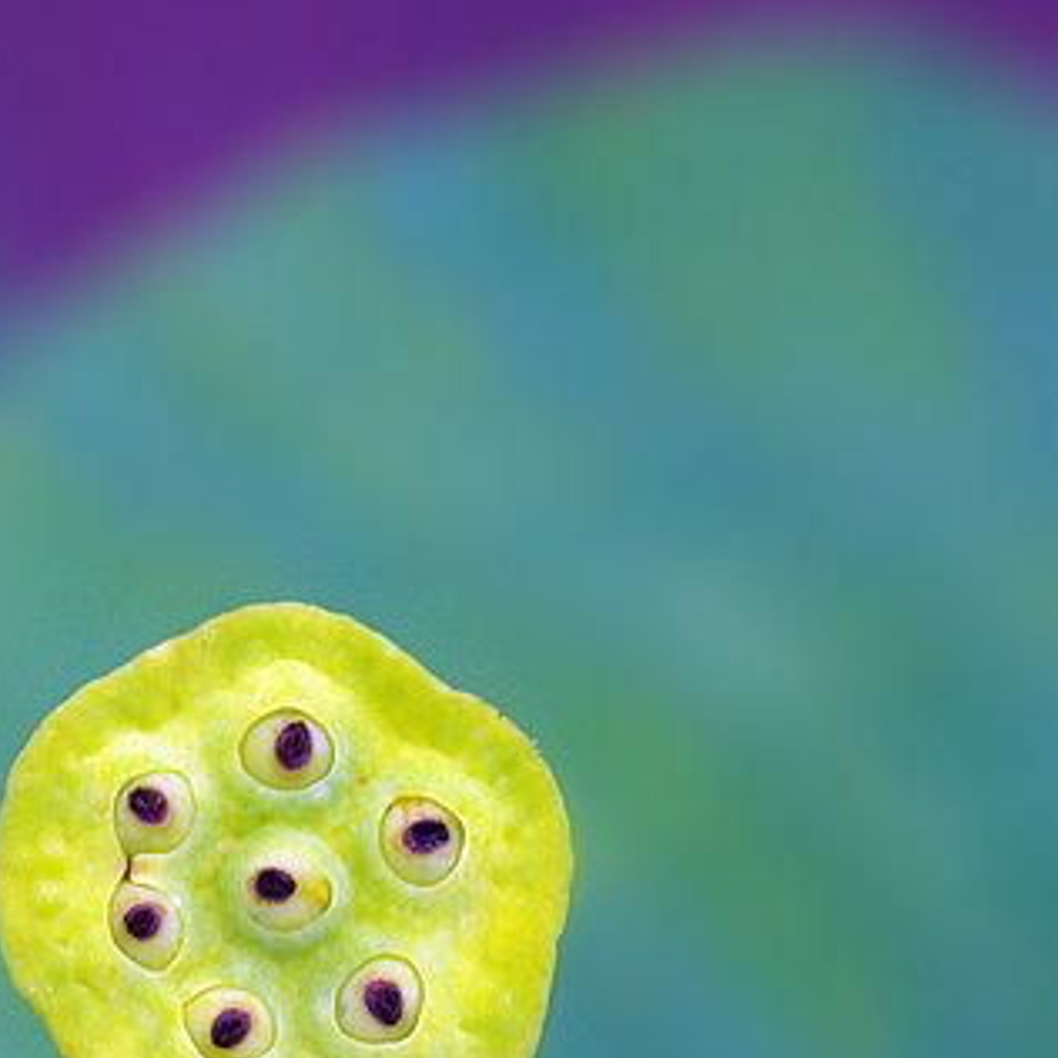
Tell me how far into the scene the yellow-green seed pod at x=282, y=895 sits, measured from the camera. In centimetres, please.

33.1 centimetres

